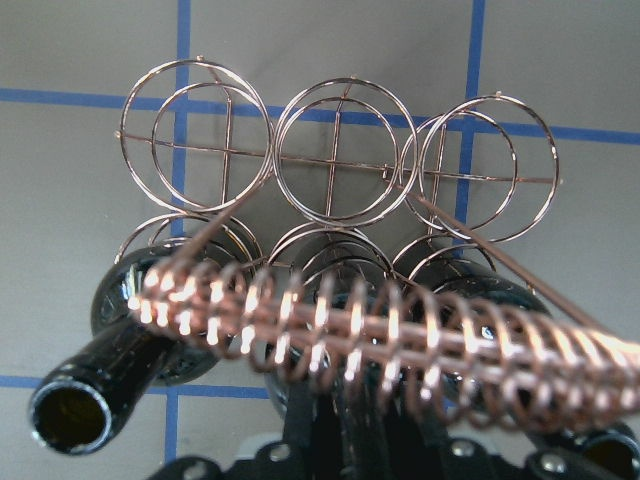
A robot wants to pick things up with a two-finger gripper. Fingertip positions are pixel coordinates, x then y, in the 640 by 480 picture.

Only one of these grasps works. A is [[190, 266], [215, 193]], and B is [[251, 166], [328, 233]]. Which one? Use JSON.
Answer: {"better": "A", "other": "blocked"}

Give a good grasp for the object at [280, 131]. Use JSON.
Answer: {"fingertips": [[256, 152], [294, 162]]}

